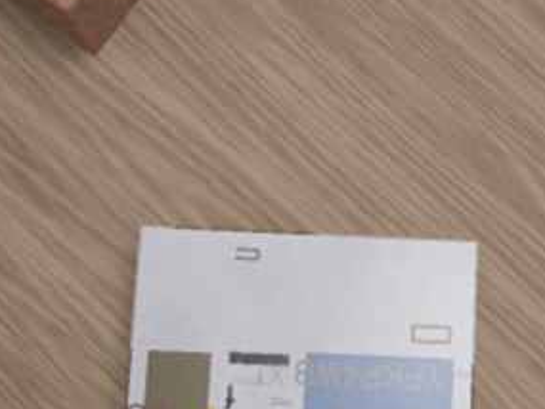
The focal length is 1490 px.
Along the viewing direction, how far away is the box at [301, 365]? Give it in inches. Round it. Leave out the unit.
16

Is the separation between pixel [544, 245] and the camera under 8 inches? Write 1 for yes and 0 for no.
0

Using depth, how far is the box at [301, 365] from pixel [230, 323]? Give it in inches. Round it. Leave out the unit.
1

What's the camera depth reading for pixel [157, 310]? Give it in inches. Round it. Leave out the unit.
16

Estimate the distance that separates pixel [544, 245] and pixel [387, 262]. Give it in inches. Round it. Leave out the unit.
2

